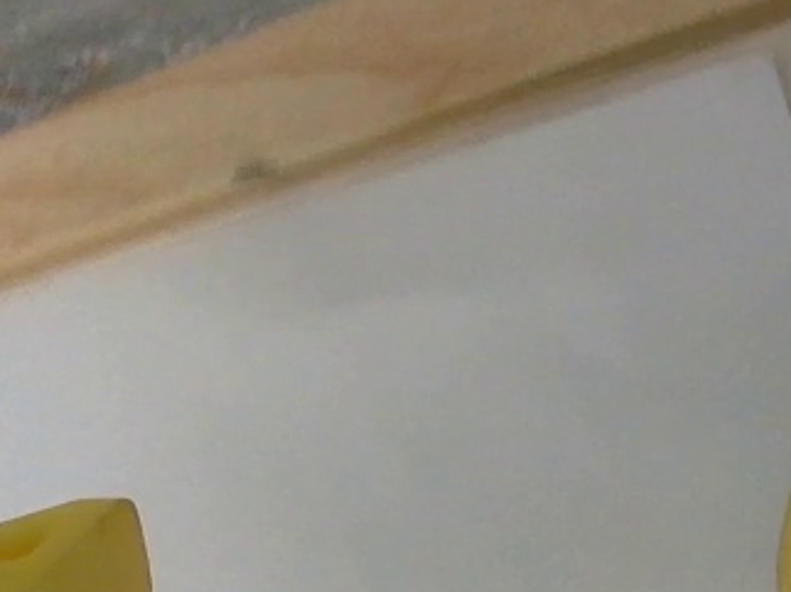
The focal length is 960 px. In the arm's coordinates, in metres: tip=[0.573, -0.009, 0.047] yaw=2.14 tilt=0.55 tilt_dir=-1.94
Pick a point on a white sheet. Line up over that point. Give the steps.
White sheet: pixel (475, 399)
Going straight down, the gripper lands at: (528, 469)
Error right in the picture ≈ -0.005 m
Error up in the picture ≈ 0.008 m
Picture right, in the arm's axes = (cos(yaw), sin(yaw)) = (cos(2.14), sin(2.14)) = (-0.539, 0.842)
Picture up, in the arm's axes = (-sin(yaw), cos(yaw)) = (-0.842, -0.539)
Move = error right × picture right + error up × picture up = -0.005 × (-0.539, 0.842) + 0.008 × (-0.842, -0.539) = (-0.004, -0.009) m
New position = tip + move = (0.573, -0.009) + (-0.004, -0.009) = (0.569, -0.018) m
Distance to move = √((-0.004)² + (-0.009)²) = 0.010 m
Lined up before the move (within 0.02 m)? 0.010 < 0.02, so yes
